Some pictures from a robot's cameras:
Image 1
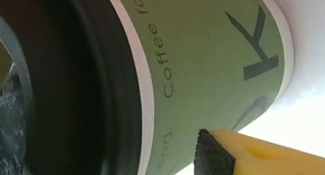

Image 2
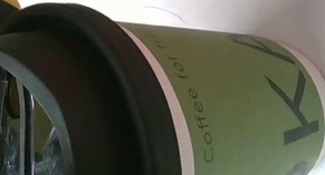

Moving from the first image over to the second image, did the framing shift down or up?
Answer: Up.
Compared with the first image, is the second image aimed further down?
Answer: No.
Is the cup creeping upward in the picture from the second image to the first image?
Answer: Yes.
